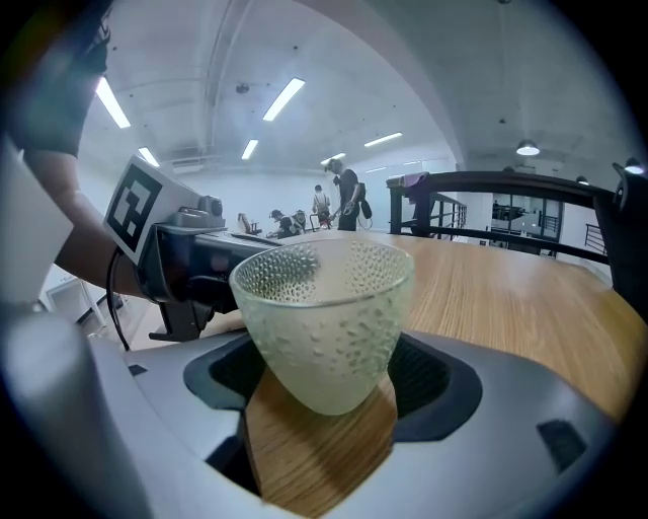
Out of the point at (x=290, y=173) and the point at (x=340, y=136), which is closer in?
[A] the point at (x=290, y=173)
[B] the point at (x=340, y=136)
[B] the point at (x=340, y=136)
Out of the point at (x=240, y=214) and the point at (x=271, y=133), which is closer in?
[A] the point at (x=240, y=214)
[B] the point at (x=271, y=133)
[B] the point at (x=271, y=133)
What distance separates the point at (x=397, y=167) from the camera?
[A] 2.18 m
[B] 4.30 m
[B] 4.30 m
Distance of the point at (x=216, y=158) relative to the point at (x=397, y=167)?
[A] 27.06 m
[B] 6.06 m
[C] 2.87 m
[D] 12.81 m
[B] 6.06 m
The point at (x=273, y=134) — depth?
[A] 2.25 m
[B] 3.82 m
[C] 6.49 m
[D] 11.03 m
[B] 3.82 m
